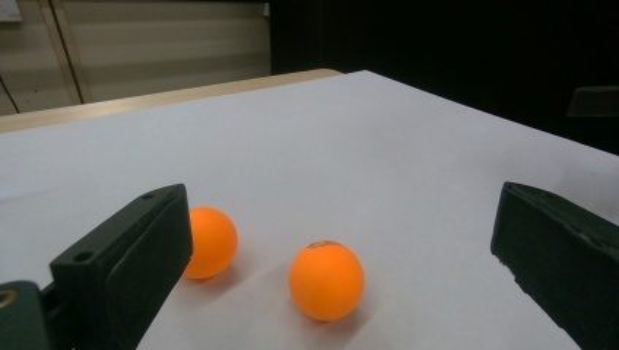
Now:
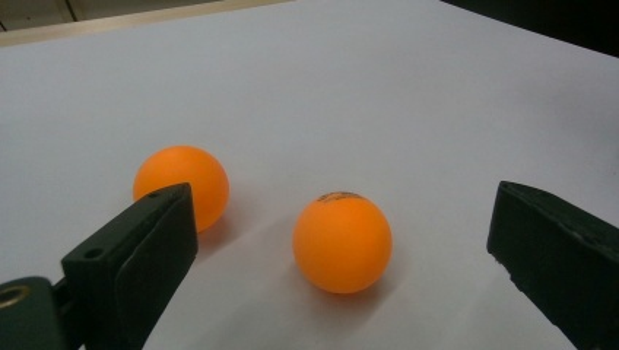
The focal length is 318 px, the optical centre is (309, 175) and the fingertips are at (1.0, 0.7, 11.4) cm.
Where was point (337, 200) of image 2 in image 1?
[322, 246]
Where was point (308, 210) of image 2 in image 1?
[300, 255]
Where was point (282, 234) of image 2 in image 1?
[279, 277]
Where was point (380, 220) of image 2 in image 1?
[355, 262]
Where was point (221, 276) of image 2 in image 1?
[229, 312]
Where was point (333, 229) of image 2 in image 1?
[319, 267]
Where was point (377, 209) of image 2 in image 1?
[352, 253]
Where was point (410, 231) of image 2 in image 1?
[382, 273]
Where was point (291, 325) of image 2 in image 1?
[286, 348]
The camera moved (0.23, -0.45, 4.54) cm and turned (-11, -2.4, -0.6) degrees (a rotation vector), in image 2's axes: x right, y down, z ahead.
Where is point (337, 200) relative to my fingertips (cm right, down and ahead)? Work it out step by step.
Same point in image 1: (322, 246)
Lens distortion: small
Corrected for the turn = (322, 246) rotated by (11, 2.4, 0.6) degrees = (335, 184)
Shift in y = 184 - 200 = -16 px
Pixels from centre = 184 - 175 = 9 px
Depth = (focal length * move down - pixels from centre * move ahead) / shift = (318 * (-0.45) - 9 * 4.54) / (-16) = (-143.1 - 40.86) / (-16) = -183.96 / (-16) = 11.5 cm
Right of the camera = (x - centre x) * depth / focal length = (337 - 309) * 11.5 / 318 = 1.0 cm
Down from the camera = (y - centre y) * depth / focal length = (200 - 175) * 11.5 / 318 = 0.9 cm
From the fingertips = (right, down, depth) - fingertips = (1.0, 0.9, 11.5) - (1.0, 0.7, 11.4) = (0.0, 0.2, 0.1) cm
Is that point where the fingertips would close? yes
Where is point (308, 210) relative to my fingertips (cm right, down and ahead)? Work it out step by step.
Same point in image 1: (300, 255)
Lens distortion: small
Corrected for the turn = (300, 255) rotated by (11, 2.4, 0.6) degrees = (313, 192)
Shift in y = 192 - 210 = -18 px
Pixels from centre = 192 - 175 = 17 px
Depth = (focal length * move down - pixels from centre * move ahead) / shift = (318 * (-0.45) - 17 * 4.54) / (-18) = (-143.1 - 77.18) / (-18) = -220.28 / (-18) = 12.2 cm
Right of the camera = (x - centre x) * depth / focal length = (308 - 309) * 12.2 / 318 = 0.0 cm
Down from the camera = (y - centre y) * depth / focal length = (210 - 175) * 12.2 / 318 = 1.3 cm
From the fingertips = (right, down, depth) - fingertips = (0.0, 1.3, 12.2) - (1.0, 0.7, 11.4) = (-1.0, 0.6, 0.8) cm
Is that point where the fingertips would close? maybe
